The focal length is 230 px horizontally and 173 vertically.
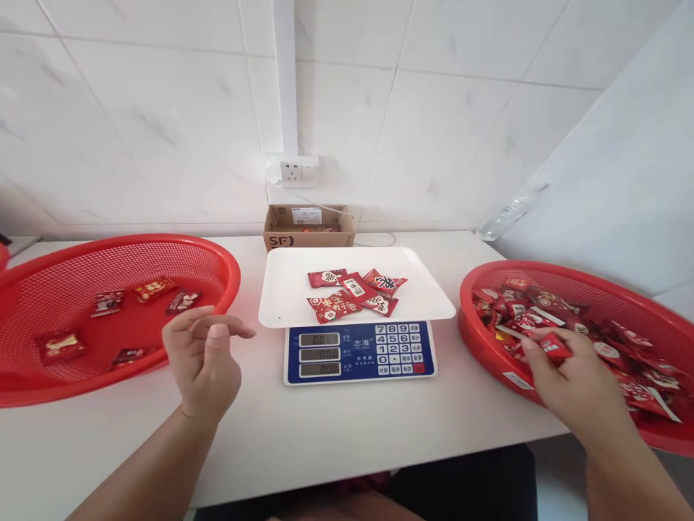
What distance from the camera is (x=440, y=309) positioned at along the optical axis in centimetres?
36.2

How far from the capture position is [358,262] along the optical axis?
43.7 centimetres

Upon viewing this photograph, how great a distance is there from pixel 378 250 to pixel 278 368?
0.32 meters

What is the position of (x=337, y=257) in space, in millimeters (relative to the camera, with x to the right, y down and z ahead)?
(-20, -7, 444)

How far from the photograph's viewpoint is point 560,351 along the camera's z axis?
0.843ft

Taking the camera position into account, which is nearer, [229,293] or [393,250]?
[229,293]

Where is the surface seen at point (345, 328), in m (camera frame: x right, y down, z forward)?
(-0.003, 0.138, 0.348)

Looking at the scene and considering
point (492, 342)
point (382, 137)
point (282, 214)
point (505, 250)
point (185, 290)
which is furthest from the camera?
point (505, 250)

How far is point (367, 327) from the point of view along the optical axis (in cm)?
35.4

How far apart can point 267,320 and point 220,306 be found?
0.07 m

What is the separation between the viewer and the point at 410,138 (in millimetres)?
516

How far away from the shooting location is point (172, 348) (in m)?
0.19

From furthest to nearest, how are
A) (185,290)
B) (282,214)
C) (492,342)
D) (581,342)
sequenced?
1. (282,214)
2. (185,290)
3. (492,342)
4. (581,342)

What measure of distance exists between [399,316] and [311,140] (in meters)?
0.48

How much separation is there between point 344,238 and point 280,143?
0.28 metres

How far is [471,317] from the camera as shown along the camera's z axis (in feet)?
1.14

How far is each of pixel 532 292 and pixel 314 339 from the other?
16.90 inches

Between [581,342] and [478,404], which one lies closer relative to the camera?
[581,342]

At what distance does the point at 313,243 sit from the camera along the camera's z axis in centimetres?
51.0

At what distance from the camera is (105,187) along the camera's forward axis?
0.45m

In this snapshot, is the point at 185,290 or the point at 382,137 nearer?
the point at 185,290

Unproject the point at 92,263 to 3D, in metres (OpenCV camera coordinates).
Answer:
(-0.507, 0.008, 0.417)

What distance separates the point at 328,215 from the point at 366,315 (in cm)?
40.1
